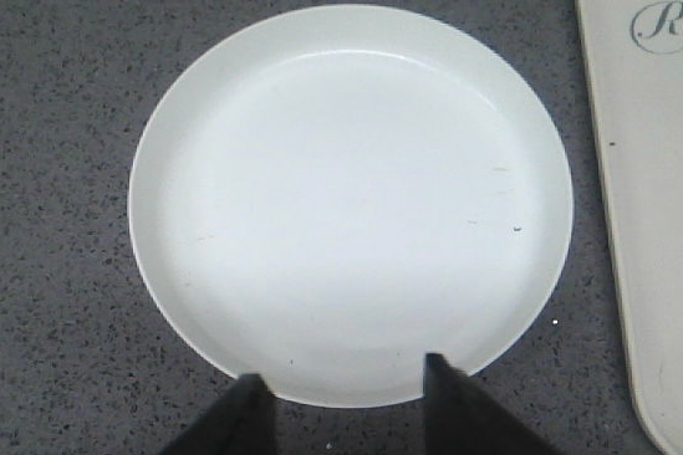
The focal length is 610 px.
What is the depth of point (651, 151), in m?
0.28
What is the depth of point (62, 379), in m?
0.25
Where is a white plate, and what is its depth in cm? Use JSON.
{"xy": [348, 200], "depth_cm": 27.5}
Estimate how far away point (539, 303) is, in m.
0.24
